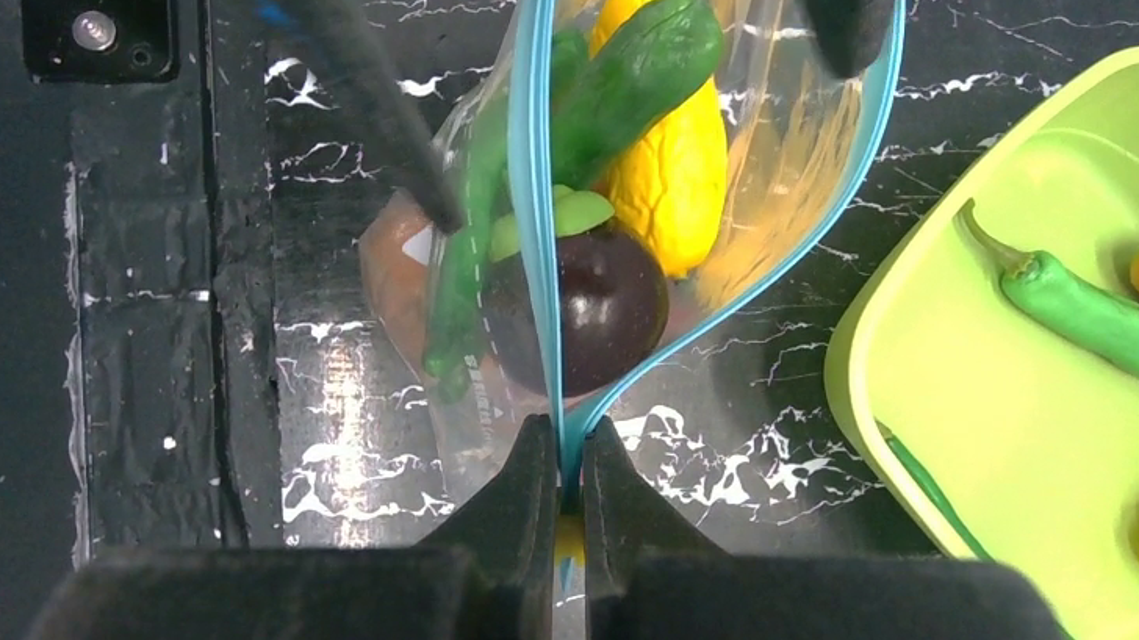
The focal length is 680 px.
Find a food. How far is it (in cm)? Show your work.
Position in the image: (1103, 321)
Opposite edges: (1079, 344), (1108, 295)
Size in pixels = sqrt((1108 - 1079)**2 + (344 - 295)**2) = 57 px
Real size ~ 3.2 cm
Depth = focal length * real size / size in pixels = 680 * 3.2 / 57 = 38.2 cm
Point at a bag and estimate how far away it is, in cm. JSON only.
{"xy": [642, 263], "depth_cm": 21.5}
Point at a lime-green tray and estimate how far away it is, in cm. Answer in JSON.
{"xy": [1034, 431], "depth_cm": 40.4}
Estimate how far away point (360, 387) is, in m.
0.36
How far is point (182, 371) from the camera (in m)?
0.35
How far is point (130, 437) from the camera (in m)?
0.34
